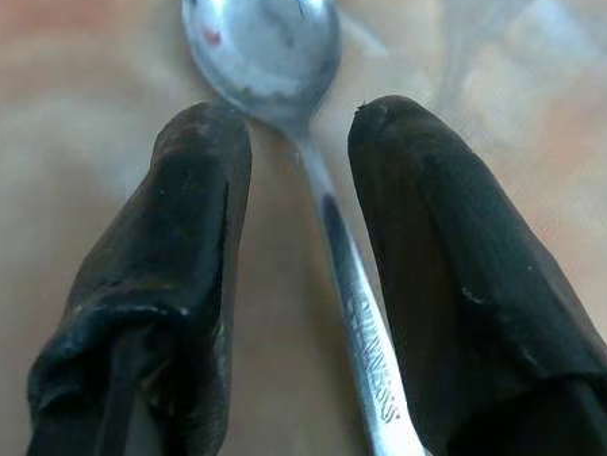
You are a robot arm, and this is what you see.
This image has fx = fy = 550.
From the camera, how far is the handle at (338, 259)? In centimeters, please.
10.7 cm
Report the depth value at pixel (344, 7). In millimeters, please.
157 mm
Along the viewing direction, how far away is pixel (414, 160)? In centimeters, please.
7.5 cm
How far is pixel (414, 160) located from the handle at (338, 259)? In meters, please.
0.036 m
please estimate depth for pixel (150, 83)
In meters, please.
0.138 m
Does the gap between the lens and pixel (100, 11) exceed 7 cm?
Yes
